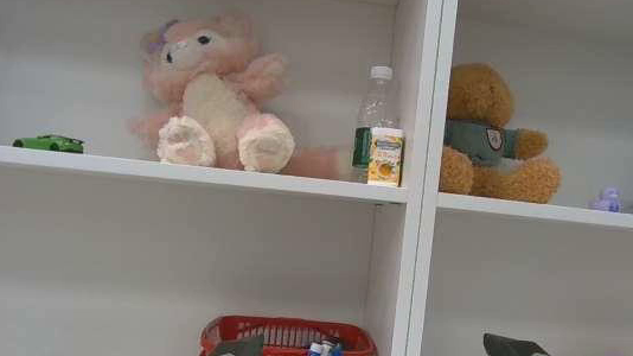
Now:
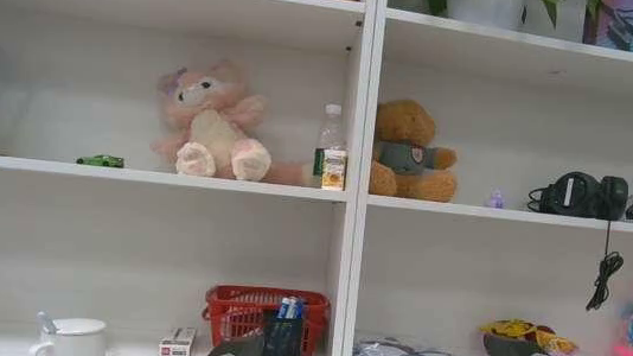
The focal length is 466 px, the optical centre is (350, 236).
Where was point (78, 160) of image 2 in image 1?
[16, 142]
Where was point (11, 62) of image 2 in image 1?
out of view
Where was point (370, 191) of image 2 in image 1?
[439, 187]
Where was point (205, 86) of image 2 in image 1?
[202, 41]
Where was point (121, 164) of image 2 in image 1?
[79, 148]
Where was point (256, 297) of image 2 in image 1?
[272, 331]
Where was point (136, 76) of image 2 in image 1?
[113, 34]
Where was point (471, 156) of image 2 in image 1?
[563, 144]
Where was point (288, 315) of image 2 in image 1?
out of view
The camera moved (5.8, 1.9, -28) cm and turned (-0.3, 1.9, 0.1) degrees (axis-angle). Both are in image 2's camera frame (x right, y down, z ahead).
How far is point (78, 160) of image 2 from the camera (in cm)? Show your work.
Same point in image 1: (16, 142)
Lens distortion: small
With the camera's turn undone = (16, 142) rotated by (0.3, -1.9, -0.1) degrees = (-9, 138)
Parallax in x = -9 - 78 = -87 px
Pixels from centre = -9 - 350 = -359 px
Depth = (focal length * move right - pixels from centre * move ahead) / parallax = (466 * 5.8 - (-359) * (-28)) / (-87) = (2702.8 - 10052) / (-87) = -7349.2 / (-87) = 84.5 cm
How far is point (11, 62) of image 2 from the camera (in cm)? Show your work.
Same point in image 1: out of view, so can't triangulate
Depth by eye: about 98.1 cm
